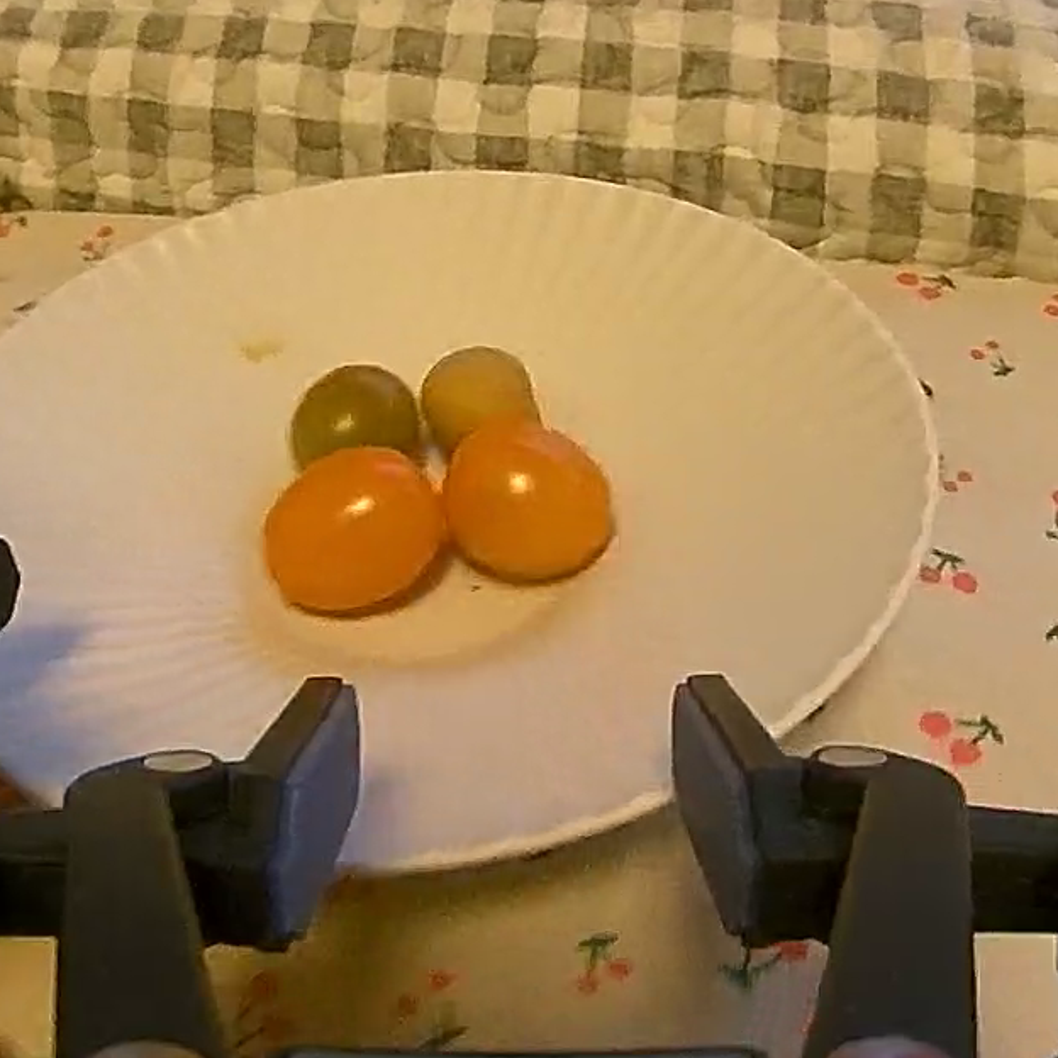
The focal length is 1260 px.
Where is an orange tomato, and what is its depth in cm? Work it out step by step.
Location: (358, 528)
Opposite edges: (265, 559), (437, 502)
Span in the image = sqrt((437 - 265)^2 + (559 - 502)^2) = 181 px
True span ≈ 3.7 cm
Distance = focal length * true span / span in the image = 1260 * 3.7 / 181 = 25.8 cm
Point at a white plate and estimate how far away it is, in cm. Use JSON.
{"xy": [745, 404], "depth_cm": 27.8}
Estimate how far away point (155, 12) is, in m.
0.414
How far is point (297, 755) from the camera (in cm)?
11.2
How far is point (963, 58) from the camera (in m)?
0.370
